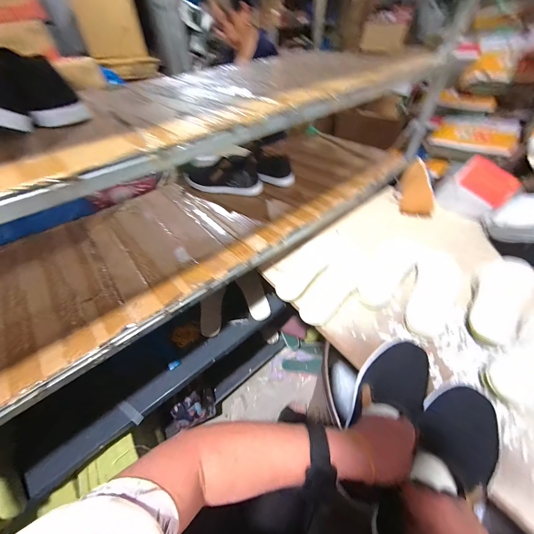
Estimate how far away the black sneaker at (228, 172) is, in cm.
76.0
